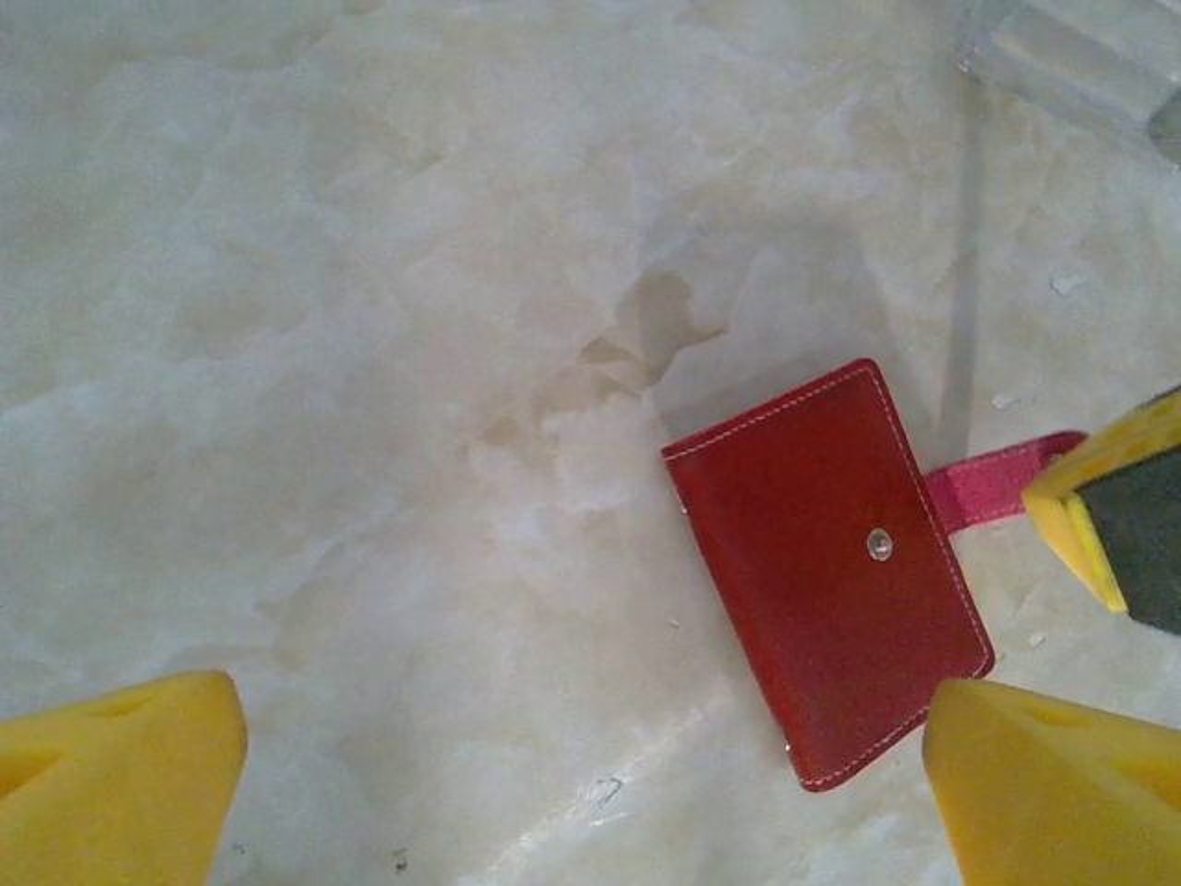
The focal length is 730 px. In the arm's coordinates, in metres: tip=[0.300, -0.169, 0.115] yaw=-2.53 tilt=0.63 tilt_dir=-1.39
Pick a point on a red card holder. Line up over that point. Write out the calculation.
Red card holder: pixel (805, 499)
Spot straight below the gripper: (467, 620)
Error right in the picture ≈ 0.092 m
Error up in the picture ≈ 0.033 m
Picture right, in the arm's axes = (cos(yaw), sin(yaw)) = (cos(-2.53), sin(-2.53)) = (-0.819, -0.574)
Picture up, in the arm's axes = (-sin(yaw), cos(yaw)) = (0.574, -0.819)
Move = error right × picture right + error up × picture up = 0.092 × (-0.819, -0.574) + 0.033 × (0.574, -0.819) = (-0.056, -0.080) m
Goal = tip + move = (0.300, -0.169) + (-0.056, -0.080) = (0.244, -0.249) m
Distance to move = √((-0.056)² + (-0.080)²) = 0.098 m
Lined up before the move (within 0.02 m)? 0.098 ≥ 0.02, so no
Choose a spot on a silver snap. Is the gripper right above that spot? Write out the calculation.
Silver snap: pixel (879, 543)
Spot straight below the gripper: (467, 620)
Error right in the picture ≈ 0.116 m
Error up in the picture ≈ 0.021 m
Picture right, in the arm's axes = (cos(yaw), sin(yaw)) = (cos(-2.53), sin(-2.53)) = (-0.819, -0.574)
Picture up, in the arm's axes = (-sin(yaw), cos(yaw)) = (0.574, -0.819)
Move = error right × picture right + error up × picture up = 0.116 × (-0.819, -0.574) + 0.021 × (0.574, -0.819) = (-0.083, -0.084) m
Goal = tip + move = (0.300, -0.169) + (-0.083, -0.084) = (0.217, -0.253) m
Distance to move = √((-0.083)² + (-0.084)²) = 0.118 m
Lined up (within 0.02 m)? 0.118 ≥ 0.02, so no
